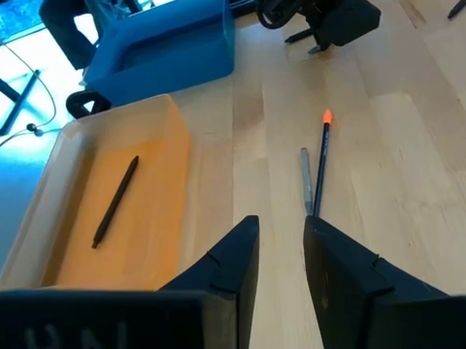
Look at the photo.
Give the up/down error between the gripper's forward axis and the shallow orange plastic tray seen at (38, 233), measured in the wrist camera view. I need it in cm. Round it. -> 15 centimeters down
How far apart sideways are the gripper tips and the grey stick seen at (307, 181), and in what direction in cm? Round it. -> 5 centimeters right
Quick one: lateral offset from the jaws to the shallow orange plastic tray seen at (38, 233) in cm? Round it. -> 28 centimeters left
